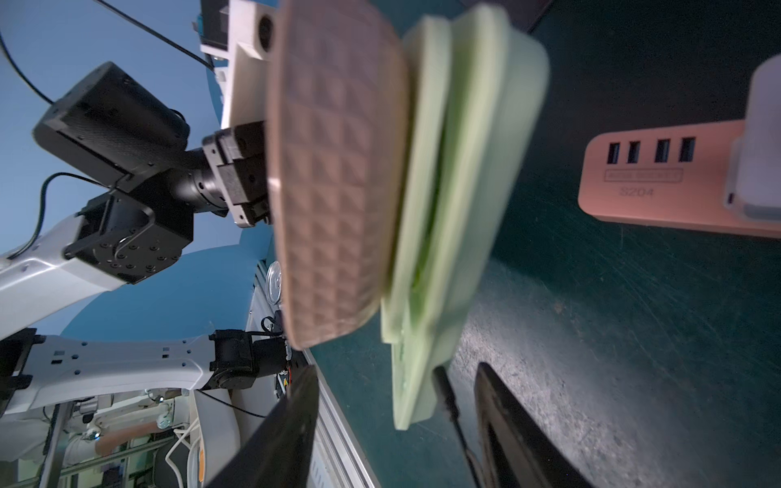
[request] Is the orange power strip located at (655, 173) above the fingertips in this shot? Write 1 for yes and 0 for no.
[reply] 1
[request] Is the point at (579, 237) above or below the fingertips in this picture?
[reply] above
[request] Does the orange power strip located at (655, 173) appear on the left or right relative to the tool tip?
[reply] right
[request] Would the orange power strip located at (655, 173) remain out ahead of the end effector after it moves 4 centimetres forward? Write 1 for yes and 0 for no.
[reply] 1
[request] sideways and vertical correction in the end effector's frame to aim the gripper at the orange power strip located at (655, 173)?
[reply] 14.7 centimetres to the right, 4.6 centimetres up
